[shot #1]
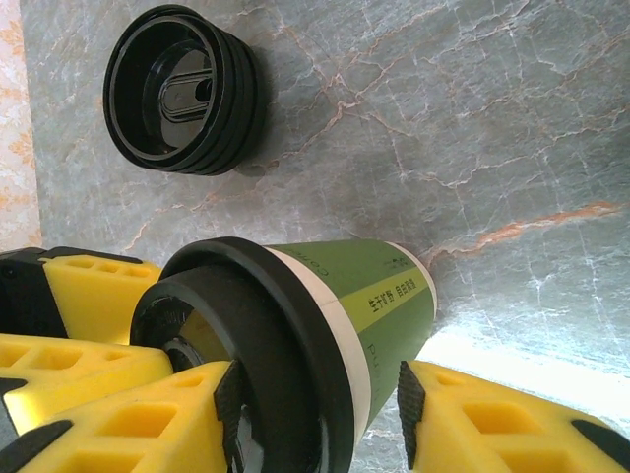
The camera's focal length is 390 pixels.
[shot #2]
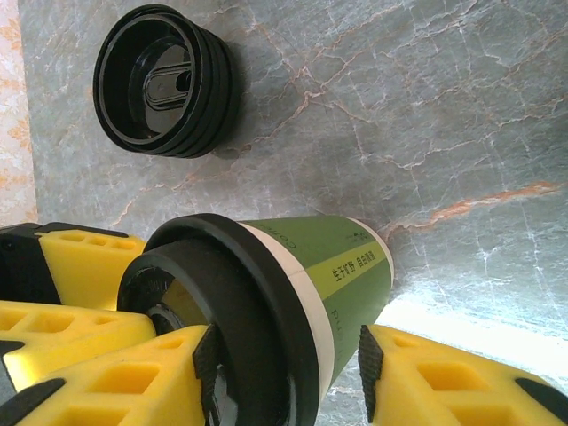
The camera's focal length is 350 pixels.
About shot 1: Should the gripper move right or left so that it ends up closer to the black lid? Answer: Left.
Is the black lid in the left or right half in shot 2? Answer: Left.
